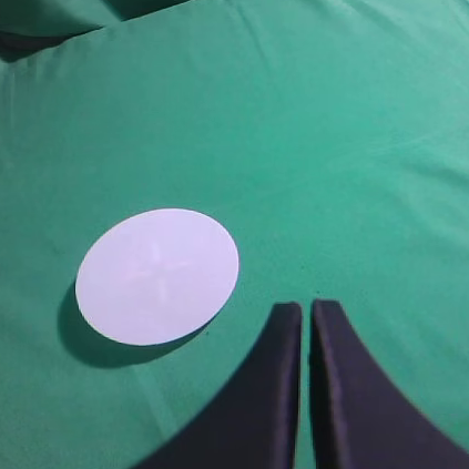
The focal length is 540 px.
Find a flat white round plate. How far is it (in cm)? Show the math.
Pixel: (157, 275)
Opposite edges: (78, 303), (237, 250)
Size in pixels = √((237 − 78)² + (303 − 250)²) = 168 px
Real size ≈ 11.9 cm
Distance from the camera = focal length × real size / size in pixels = 540 × 11.9 / 168 = 38.2 cm
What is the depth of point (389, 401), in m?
0.080
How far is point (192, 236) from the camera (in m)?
0.425
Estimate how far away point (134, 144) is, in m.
0.524
